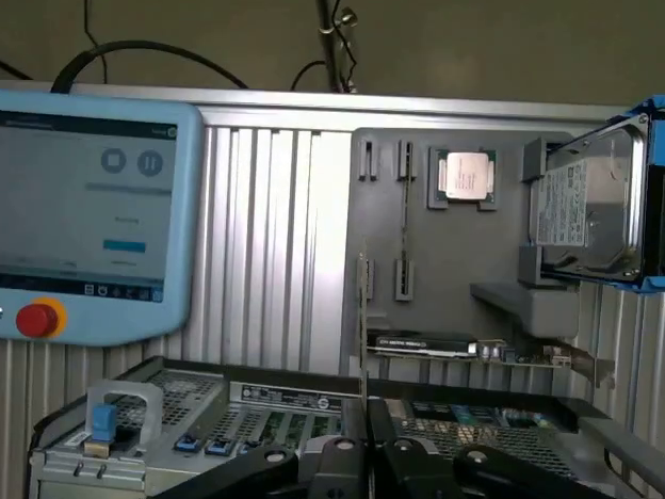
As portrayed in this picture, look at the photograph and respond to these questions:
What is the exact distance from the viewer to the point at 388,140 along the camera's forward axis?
0.40 meters

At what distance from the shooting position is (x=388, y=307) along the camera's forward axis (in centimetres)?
39.9

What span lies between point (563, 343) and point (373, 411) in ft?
0.85

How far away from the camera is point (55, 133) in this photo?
1.273ft

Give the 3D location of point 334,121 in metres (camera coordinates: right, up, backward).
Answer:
(0.002, 0.124, -0.408)

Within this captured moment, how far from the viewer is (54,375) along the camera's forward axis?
41.6cm

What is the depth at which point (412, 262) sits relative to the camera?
0.38 metres

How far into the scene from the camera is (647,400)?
398 mm

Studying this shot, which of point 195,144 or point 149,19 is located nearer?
point 195,144

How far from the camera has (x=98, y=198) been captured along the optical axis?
387mm

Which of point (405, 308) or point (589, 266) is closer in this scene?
point (589, 266)

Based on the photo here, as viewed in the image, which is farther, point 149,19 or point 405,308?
point 149,19

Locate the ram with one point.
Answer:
(361, 326)

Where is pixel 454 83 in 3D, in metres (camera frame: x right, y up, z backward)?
(0.360, 0.489, -1.238)

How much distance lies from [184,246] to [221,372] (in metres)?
0.13

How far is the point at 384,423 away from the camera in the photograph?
0.13 meters

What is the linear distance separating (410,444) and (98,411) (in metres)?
0.22

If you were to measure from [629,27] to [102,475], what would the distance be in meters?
1.60
